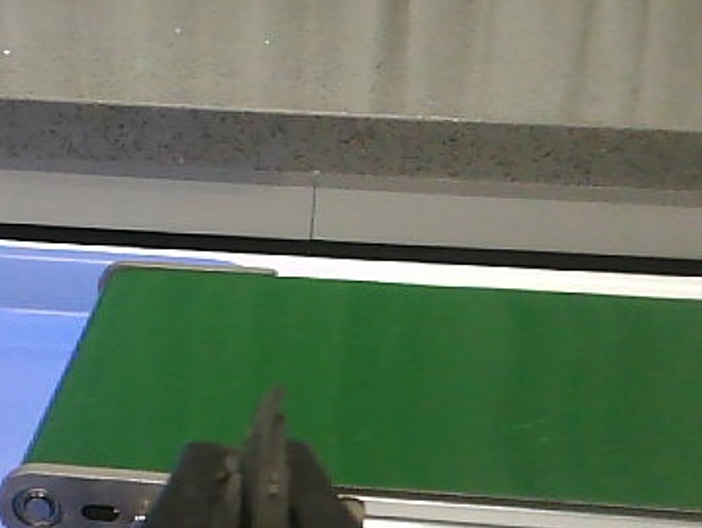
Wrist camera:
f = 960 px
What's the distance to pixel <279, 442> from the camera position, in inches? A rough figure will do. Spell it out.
five inches
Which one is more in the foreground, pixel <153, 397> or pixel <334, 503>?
pixel <334, 503>
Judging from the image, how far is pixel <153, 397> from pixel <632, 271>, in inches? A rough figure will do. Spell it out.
sixteen inches
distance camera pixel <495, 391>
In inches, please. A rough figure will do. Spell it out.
fourteen inches
